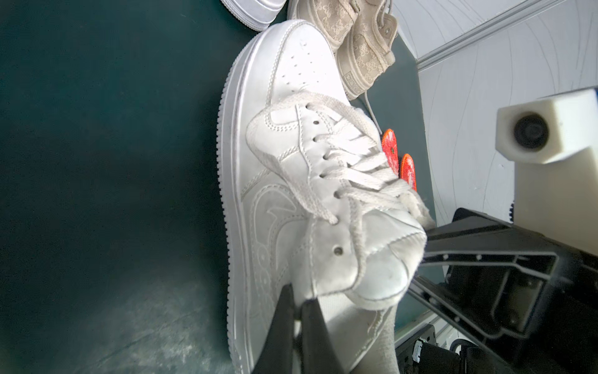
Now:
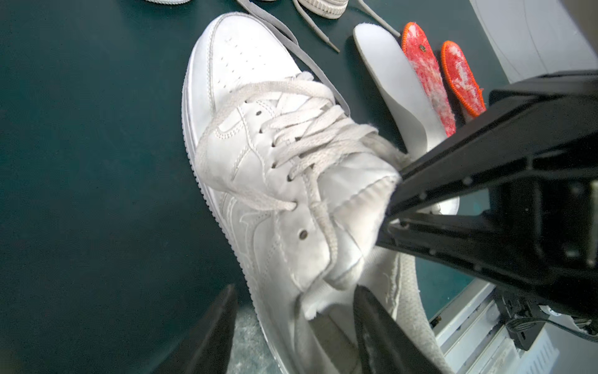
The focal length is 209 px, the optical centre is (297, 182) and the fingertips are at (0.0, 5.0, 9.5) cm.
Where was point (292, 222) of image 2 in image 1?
[330, 234]
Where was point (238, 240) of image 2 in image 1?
[258, 229]
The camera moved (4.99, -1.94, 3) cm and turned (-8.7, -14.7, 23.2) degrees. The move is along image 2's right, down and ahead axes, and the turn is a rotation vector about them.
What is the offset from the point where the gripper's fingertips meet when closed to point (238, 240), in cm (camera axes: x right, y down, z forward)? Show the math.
Same point in image 1: (258, 229)
Lens distortion: small
Corrected for the turn = (258, 229) rotated by (8.7, 14.7, -23.2) degrees = (326, 198)
Shift in x = 326 - 238 = 88 px
Pixels from centre = 326 - 297 = 29 px
Depth = (focal length · move right - pixels from centre · move ahead) / shift = (209 · 4.99 - 29 · 3) / 88 = (1042.91 - 87) / 88 = 955.91 / 88 = 10.9 cm
Right of the camera ≈ -3.0 cm
Down from the camera ≈ 2.8 cm
From the fingertips = (right, down, depth) - fingertips = (-3.0, 2.8, 10.9) - (0.0, 5.0, 9.5) = (-3.0, -2.2, 1.4) cm
Between the fingers? no
